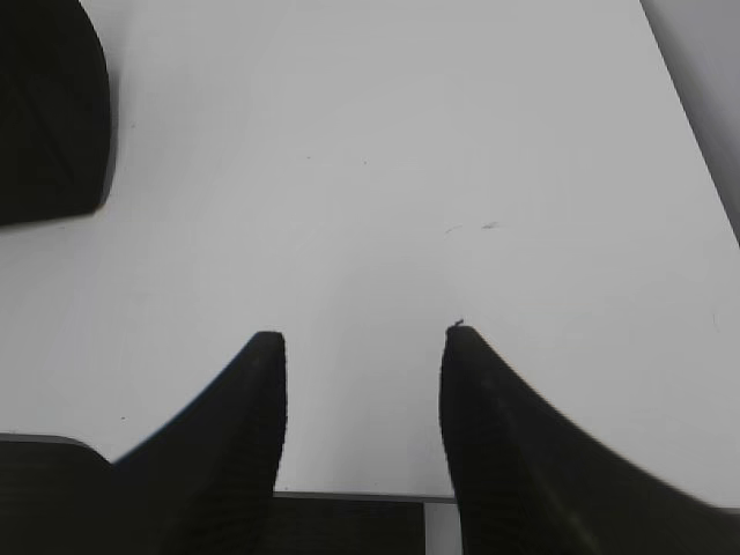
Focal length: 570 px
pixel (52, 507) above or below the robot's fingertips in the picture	Below
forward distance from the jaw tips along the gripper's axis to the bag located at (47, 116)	25.9 cm
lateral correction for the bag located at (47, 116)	Left
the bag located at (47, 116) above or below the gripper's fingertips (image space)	Above
